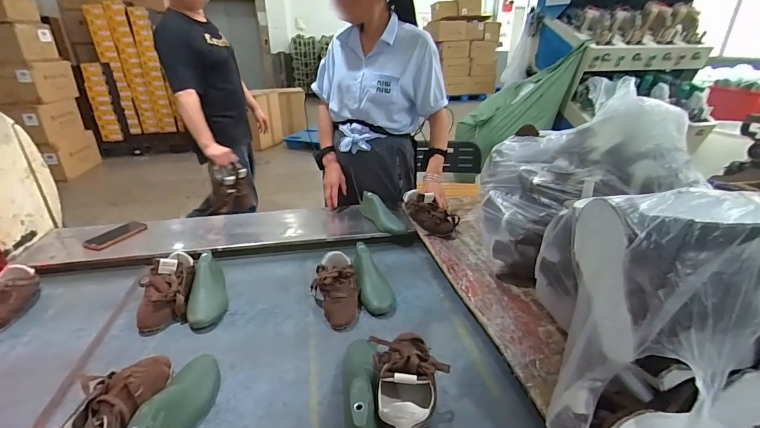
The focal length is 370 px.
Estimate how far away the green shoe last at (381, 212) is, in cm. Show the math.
Edges: (364, 192), (405, 233)
Physical size parallel to the image plane: about 20.0 cm
Size in pixels = sqrt((405 - 364)^2 + (233 - 192)^2) = 58 px
Depth = focal length * physical size / size in pixels = 370 * 20.0 / 58 = 127.6 cm
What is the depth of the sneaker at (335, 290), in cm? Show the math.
Edges: (323, 256), (352, 325)
Physical size parallel to the image plane: about 18.5 cm
Size in pixels = sqrt((352 - 323)^2 + (325 - 256)^2) = 75 px
Depth = focal length * physical size / size in pixels = 370 * 18.5 / 75 = 91.3 cm
